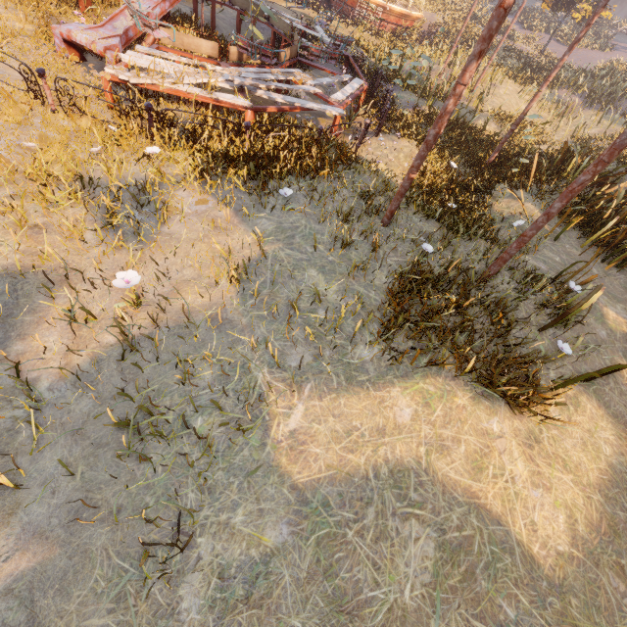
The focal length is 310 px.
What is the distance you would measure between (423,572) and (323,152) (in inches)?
307

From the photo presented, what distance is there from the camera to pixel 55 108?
6590 mm

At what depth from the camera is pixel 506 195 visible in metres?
9.30

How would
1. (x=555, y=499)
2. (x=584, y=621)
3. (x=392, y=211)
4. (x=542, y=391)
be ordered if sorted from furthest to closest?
(x=392, y=211), (x=542, y=391), (x=555, y=499), (x=584, y=621)

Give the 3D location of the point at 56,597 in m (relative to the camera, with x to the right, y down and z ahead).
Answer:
(-2.03, 2.24, 2.48)

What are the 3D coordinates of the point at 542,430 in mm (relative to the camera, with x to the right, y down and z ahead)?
(3133, 1603, 4293)

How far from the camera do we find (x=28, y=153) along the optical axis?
5.82 metres

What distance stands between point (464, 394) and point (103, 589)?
4.32 meters

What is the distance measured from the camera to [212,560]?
277cm

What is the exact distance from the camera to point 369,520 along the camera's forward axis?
3.18 metres

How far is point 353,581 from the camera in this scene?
2861mm

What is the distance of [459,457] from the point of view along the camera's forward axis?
149 inches

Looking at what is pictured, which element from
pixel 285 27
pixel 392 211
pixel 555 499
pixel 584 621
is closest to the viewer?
pixel 584 621

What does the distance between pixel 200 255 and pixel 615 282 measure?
944 centimetres

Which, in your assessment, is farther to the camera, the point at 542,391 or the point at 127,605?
the point at 542,391

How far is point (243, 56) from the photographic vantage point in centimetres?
912

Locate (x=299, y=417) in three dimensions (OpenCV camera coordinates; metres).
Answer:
(-0.17, 1.22, 3.68)

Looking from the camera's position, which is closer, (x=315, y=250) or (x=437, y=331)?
(x=437, y=331)

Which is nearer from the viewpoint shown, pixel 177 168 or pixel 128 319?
pixel 128 319

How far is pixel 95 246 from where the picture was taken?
15.1 feet

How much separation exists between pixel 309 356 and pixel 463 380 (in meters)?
2.21

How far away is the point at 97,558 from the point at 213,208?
196 inches

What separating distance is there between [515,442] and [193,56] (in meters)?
10.6
